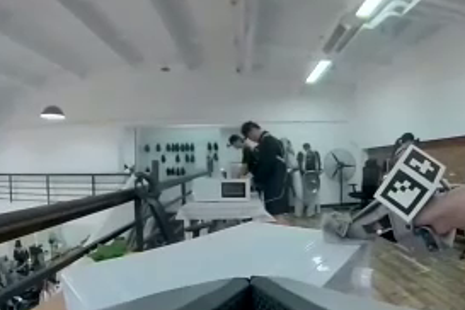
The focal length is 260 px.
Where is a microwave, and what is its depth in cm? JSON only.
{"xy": [205, 188], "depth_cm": 280.1}
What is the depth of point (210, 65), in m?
6.016
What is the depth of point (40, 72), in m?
5.259
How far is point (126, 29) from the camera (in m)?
4.400
